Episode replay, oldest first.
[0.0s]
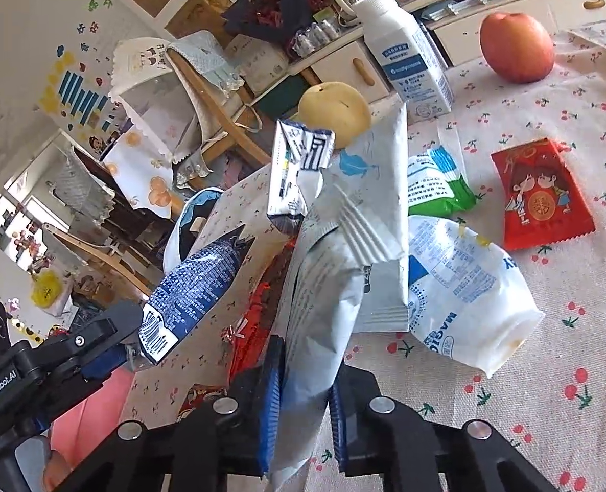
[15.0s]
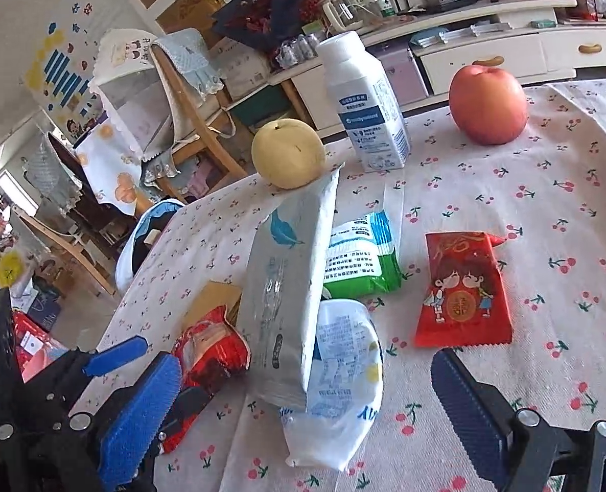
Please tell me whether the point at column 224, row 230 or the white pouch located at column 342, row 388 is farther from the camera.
point at column 224, row 230
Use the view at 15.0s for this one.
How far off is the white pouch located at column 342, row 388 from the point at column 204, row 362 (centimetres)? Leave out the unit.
9.8
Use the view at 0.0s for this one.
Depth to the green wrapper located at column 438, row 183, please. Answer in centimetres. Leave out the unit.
19.2
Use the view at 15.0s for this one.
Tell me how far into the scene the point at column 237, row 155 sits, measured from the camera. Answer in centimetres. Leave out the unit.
172.2
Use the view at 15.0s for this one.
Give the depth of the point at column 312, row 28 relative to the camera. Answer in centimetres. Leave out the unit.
119.0
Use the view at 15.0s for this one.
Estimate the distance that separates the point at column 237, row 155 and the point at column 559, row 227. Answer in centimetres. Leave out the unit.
173.3
